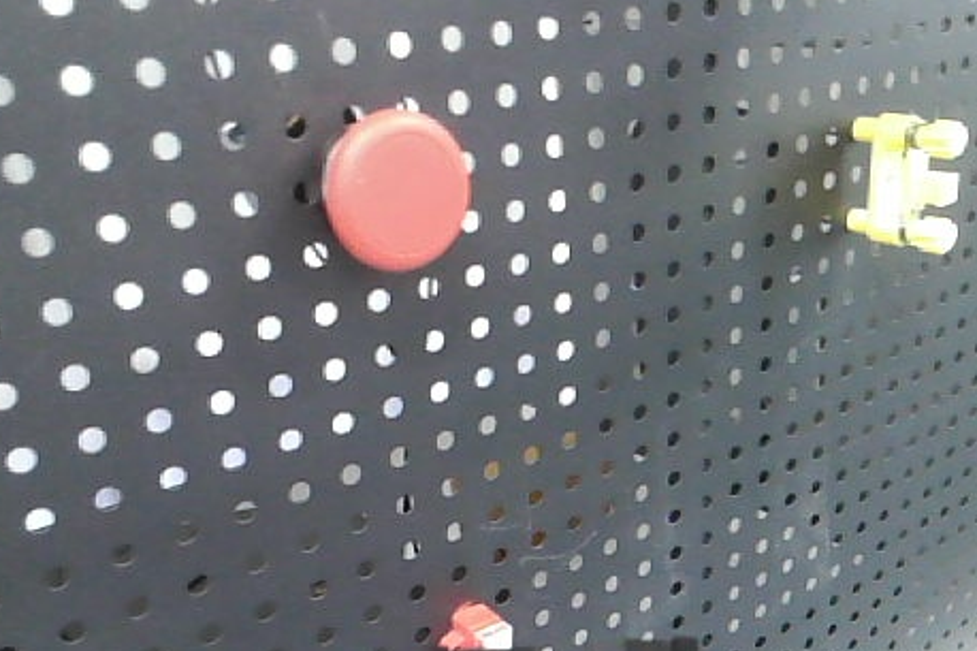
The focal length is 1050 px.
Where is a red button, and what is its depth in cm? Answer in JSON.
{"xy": [395, 184], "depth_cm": 25.3}
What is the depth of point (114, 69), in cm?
23.2
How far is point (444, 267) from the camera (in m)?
0.296
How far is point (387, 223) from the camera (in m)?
0.254
